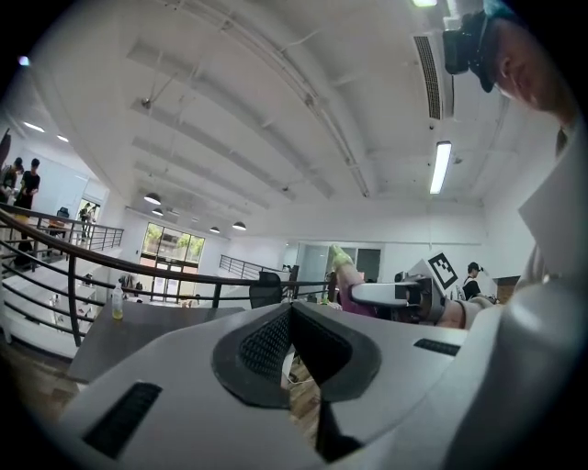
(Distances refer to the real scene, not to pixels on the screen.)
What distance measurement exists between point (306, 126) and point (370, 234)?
9.519 feet

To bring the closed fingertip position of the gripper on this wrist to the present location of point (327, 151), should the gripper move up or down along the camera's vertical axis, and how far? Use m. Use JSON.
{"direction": "up", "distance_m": 1.837}

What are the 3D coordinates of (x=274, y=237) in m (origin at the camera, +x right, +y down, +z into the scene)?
(-0.642, 0.132, 5.656)

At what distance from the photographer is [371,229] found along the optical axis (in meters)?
3.301

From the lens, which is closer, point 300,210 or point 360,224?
point 360,224

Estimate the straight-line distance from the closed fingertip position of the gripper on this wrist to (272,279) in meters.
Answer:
1.656

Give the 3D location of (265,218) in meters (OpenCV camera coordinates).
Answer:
(-1.081, -0.689, 6.192)

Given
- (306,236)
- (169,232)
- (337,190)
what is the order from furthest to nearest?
(169,232) > (306,236) > (337,190)

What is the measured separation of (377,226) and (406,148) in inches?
76.62

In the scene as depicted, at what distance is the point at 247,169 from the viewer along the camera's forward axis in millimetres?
3768

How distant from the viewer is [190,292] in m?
7.090

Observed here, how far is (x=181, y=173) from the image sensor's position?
4.139 meters

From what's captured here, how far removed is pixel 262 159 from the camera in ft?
11.354

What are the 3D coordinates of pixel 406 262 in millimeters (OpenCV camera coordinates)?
(2646, 637, 2571)

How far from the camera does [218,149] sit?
3081 millimetres

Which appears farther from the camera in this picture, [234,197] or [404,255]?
[234,197]

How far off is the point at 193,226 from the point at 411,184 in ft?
30.071

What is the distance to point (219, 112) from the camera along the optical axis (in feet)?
6.852

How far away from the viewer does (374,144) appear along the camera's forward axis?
2099 mm

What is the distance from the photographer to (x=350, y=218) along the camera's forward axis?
3768 mm

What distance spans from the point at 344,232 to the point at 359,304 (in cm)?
388.7

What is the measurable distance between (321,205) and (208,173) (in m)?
4.116

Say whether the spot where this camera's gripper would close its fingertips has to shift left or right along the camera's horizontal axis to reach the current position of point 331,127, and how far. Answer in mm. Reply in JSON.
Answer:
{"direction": "right", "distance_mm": 623}

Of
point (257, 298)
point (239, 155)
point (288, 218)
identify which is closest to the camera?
point (257, 298)

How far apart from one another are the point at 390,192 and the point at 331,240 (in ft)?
7.149

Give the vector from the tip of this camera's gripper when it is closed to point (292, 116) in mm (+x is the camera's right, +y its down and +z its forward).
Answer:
(42, -2152, 1910)

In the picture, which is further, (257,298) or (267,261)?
(267,261)
